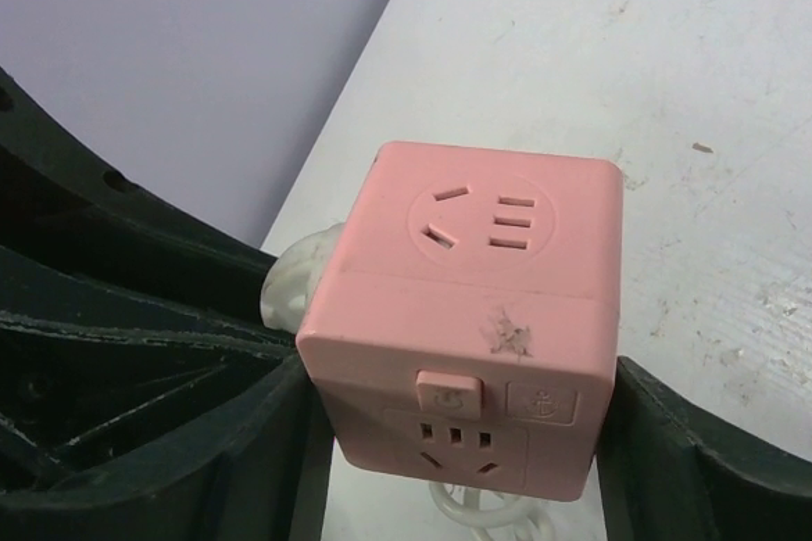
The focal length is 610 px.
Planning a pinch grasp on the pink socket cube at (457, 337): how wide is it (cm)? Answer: 5.6 cm
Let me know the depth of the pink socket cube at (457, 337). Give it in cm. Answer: 10.4 cm
